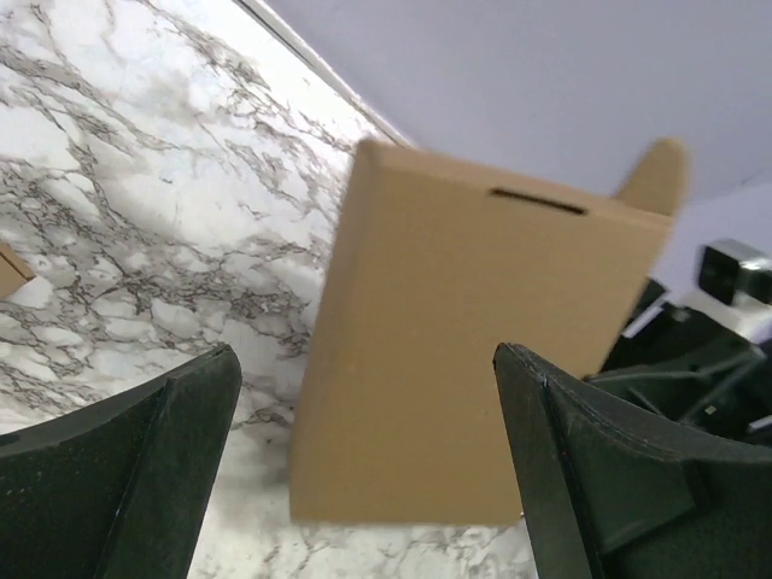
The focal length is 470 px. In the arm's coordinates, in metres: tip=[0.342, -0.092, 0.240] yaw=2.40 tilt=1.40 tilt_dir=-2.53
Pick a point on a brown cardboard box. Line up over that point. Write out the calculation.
Brown cardboard box: at (462, 258)
Spot straight below the gripper: (75, 427)
Gap right in the image ≈ 0.098 m
Gap up in the image ≈ 0.081 m
Image right, in the arm's axes = (cos(yaw), sin(yaw)) = (cos(2.40), sin(2.40)) = (-0.737, 0.675)
Image up, in the arm's axes = (-sin(yaw), cos(yaw)) = (-0.675, -0.737)
Move = gap right × image right + gap up × image up = 0.098 × (-0.737, 0.675) + 0.081 × (-0.675, -0.737) = (-0.127, 0.006) m
New position = tip + move = (0.342, -0.092) + (-0.127, 0.006) = (0.215, -0.086) m
Length of the move = √((-0.127)² + 0.006²) = 0.127 m
Lined up to begin with (within 0.02 m)? 0.127 ≥ 0.02, so no
